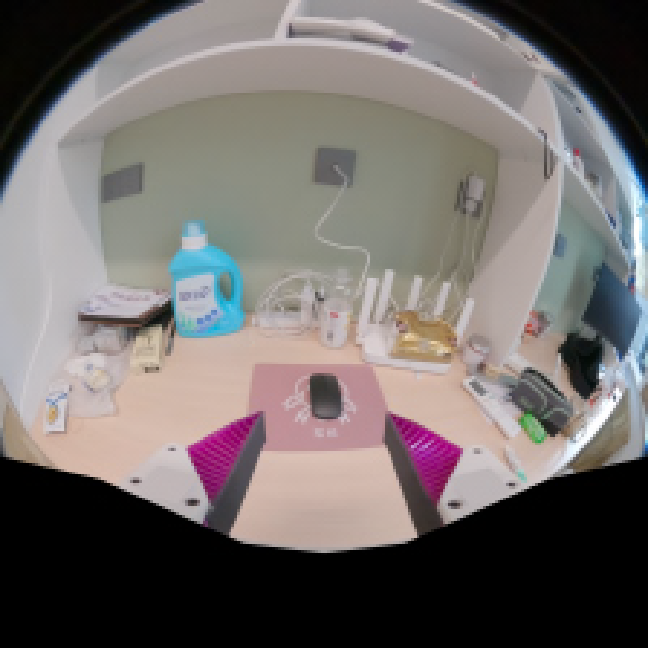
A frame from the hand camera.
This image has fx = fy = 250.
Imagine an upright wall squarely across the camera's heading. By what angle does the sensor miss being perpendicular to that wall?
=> About 57°.
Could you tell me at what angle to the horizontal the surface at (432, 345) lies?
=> About 56°.
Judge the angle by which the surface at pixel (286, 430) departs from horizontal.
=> About 0°.
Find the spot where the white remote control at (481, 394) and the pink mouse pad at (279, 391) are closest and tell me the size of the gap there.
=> About 209mm.
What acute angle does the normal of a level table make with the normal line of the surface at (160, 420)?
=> About 0°.
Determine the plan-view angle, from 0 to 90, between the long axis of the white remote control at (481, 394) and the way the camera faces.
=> About 27°.
